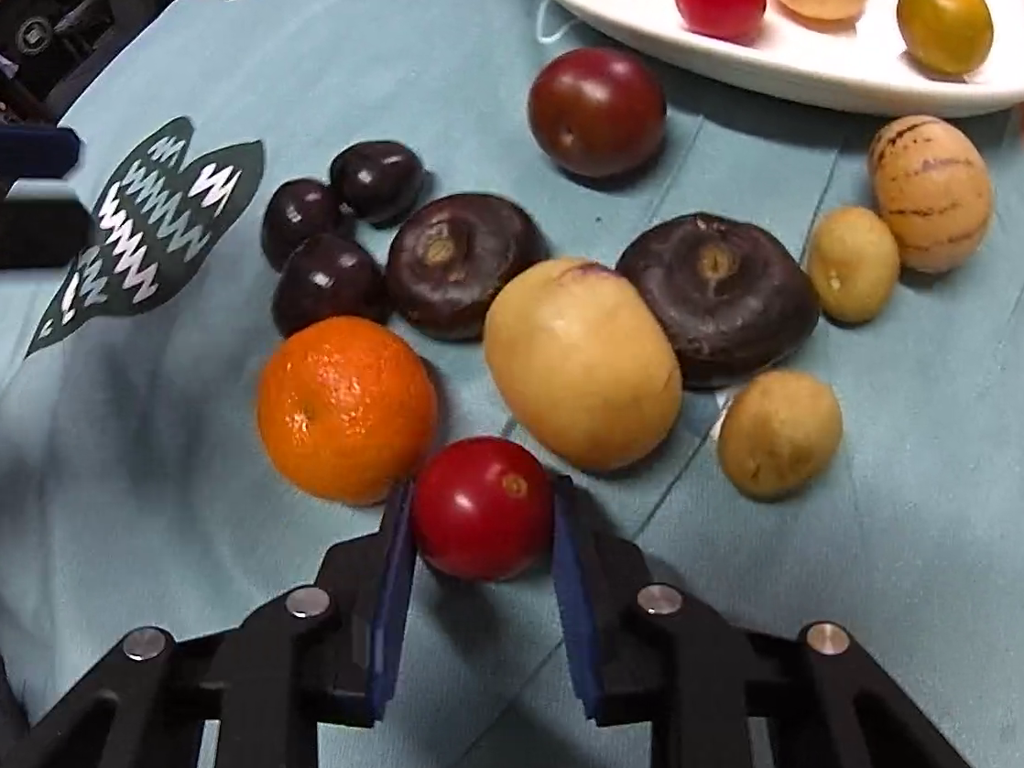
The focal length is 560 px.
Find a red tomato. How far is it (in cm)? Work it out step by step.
Pixel: (484, 496)
Edge pixels: (411, 508), (552, 508)
Apparent size = 552 - 411 = 141 px
True size ≈ 2.8 cm
Depth = focal length * true size / apparent size = 560 * 2.8 / 141 = 11.1 cm
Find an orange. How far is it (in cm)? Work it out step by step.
Pixel: (347, 396)
Edge pixels: (293, 484), (396, 336)
Apparent size = sqrt((396 - 293)^2 + (484 - 336)^2) = 180 px
True size ≈ 4.1 cm
Depth = focal length * true size / apparent size = 560 * 4.1 / 180 = 12.8 cm
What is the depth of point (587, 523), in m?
0.10
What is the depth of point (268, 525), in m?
0.14
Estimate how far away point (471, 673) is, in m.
0.12
